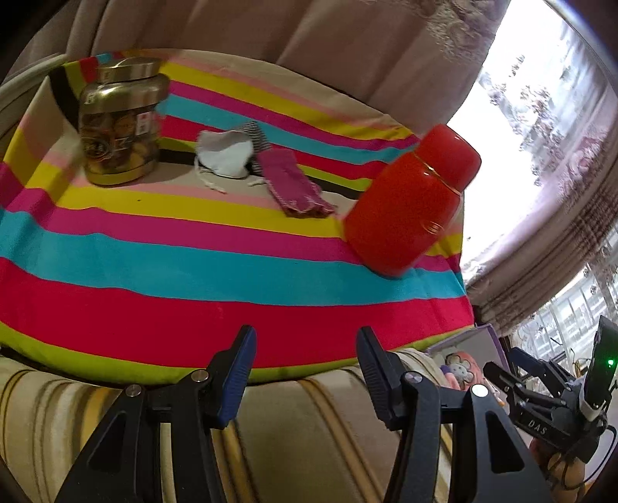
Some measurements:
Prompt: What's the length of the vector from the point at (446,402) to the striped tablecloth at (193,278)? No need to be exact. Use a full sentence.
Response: The 3D distance between the point at (446,402) and the striped tablecloth at (193,278) comes to 23 cm.

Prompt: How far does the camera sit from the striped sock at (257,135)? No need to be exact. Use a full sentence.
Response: Along the camera's viewing axis, the striped sock at (257,135) is 35 cm out.

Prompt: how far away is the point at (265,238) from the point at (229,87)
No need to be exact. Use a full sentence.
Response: The real-world distance between the point at (229,87) and the point at (265,238) is approximately 42 cm.

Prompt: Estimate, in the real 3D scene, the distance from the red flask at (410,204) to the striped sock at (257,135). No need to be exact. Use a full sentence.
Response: The Euclidean distance from the red flask at (410,204) to the striped sock at (257,135) measures 27 cm.

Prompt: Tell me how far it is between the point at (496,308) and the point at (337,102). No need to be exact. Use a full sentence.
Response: Measured point to point, the point at (496,308) and the point at (337,102) are 180 cm apart.

